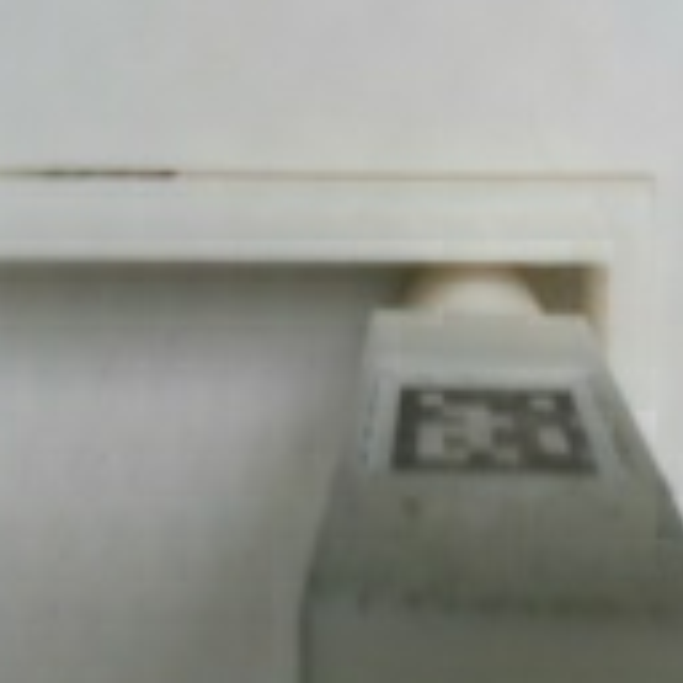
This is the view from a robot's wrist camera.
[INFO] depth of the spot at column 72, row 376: 16 cm.
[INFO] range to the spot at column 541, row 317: 12 cm.
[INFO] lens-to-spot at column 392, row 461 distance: 8 cm.
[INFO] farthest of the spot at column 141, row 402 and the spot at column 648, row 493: The spot at column 141, row 402.
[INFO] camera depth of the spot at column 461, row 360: 11 cm.
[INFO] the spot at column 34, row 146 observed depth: 13 cm.
